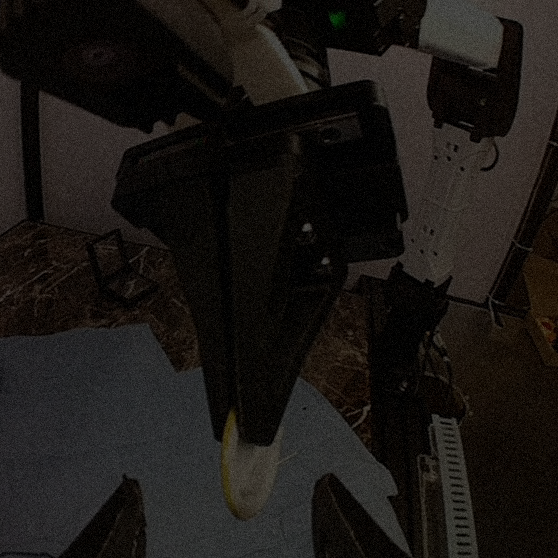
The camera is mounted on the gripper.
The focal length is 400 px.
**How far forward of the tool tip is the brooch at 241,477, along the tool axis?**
1.0 cm

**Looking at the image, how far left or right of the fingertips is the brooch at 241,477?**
right by 0.3 cm

